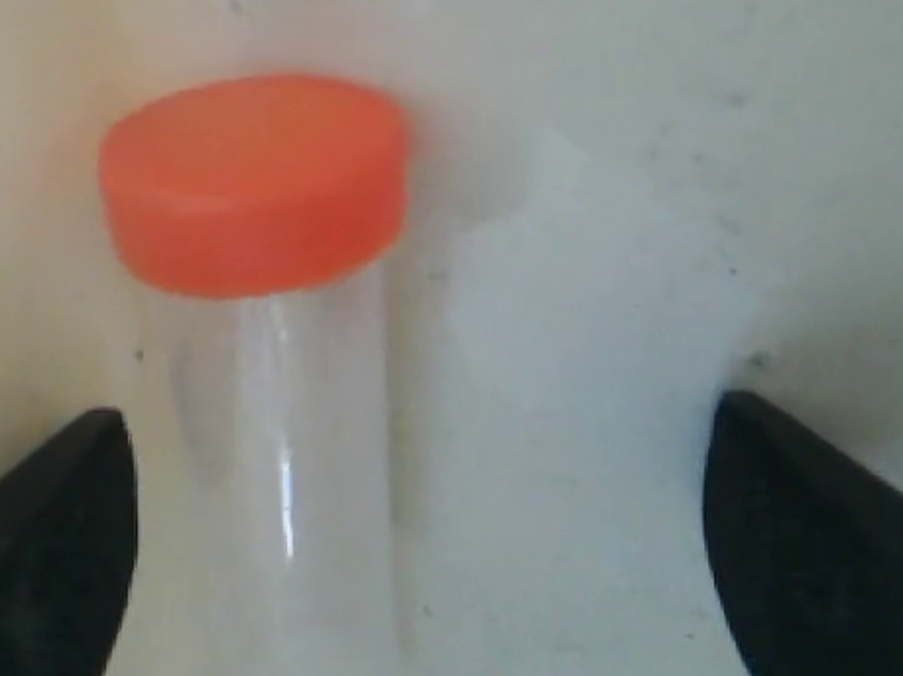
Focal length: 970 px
the depth at the orange-capped tube? Answer in a sentence.
It's 0.090 m away.
Aligning with the orange-capped tube. Lateral correction? Vertical correction? Tell me briefly.
0.015 m to the left and 0.041 m up.
